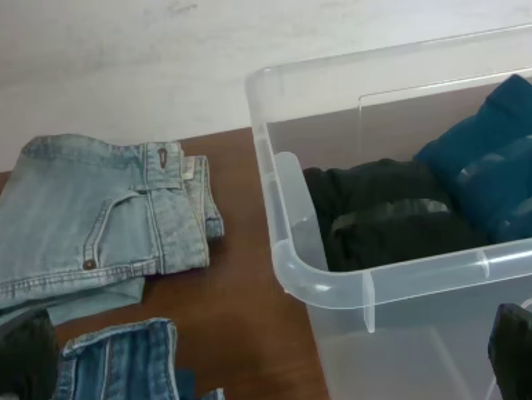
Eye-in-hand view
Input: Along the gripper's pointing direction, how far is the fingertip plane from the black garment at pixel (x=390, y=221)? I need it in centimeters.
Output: 19.6 centimeters
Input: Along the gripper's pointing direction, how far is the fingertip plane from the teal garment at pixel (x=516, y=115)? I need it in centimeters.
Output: 27.0 centimeters
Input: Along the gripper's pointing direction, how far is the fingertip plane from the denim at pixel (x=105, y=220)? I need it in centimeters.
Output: 26.2 centimeters
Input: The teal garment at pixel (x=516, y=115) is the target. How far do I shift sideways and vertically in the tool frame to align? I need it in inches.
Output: 7.5 inches to the right; 1.7 inches down
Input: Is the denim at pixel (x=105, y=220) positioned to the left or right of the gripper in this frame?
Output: left
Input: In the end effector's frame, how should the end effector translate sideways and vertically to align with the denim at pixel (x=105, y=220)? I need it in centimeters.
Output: 15.1 centimeters to the left; 13.8 centimeters down
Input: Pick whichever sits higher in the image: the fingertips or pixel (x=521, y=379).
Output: the fingertips
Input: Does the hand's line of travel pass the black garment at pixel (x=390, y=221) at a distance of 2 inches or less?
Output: no
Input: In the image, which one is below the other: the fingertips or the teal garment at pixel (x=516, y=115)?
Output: the fingertips
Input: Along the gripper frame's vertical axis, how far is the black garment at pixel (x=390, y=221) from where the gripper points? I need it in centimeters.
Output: 9.7 centimeters down
